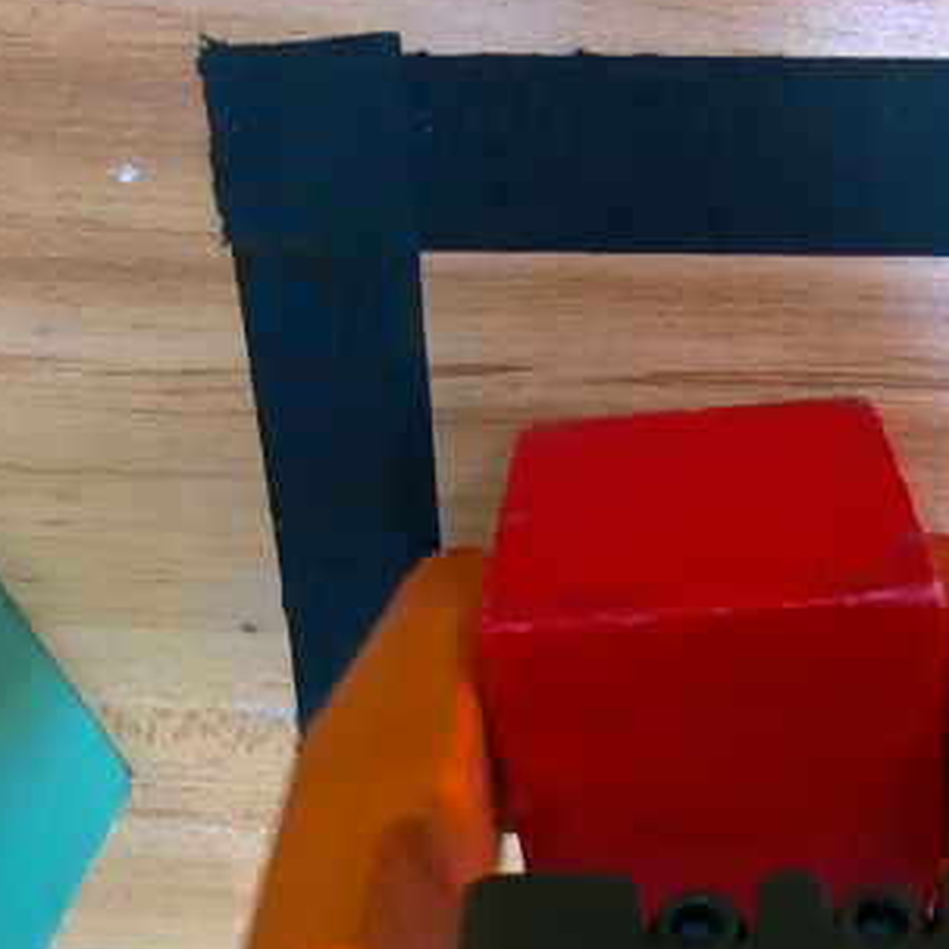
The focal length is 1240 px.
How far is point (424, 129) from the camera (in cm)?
12.4
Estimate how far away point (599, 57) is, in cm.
12.1
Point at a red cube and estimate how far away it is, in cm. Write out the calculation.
Position in the image: (712, 615)
Opposite edges: (485, 676), (944, 644)
Apparent size = sqrt((944 - 485)^2 + (676 - 644)^2) = 460 px
True size: about 4.0 cm
Distance = focal length * true size / apparent size = 1240 * 4.0 / 460 = 10.8 cm
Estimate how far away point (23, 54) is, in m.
0.121
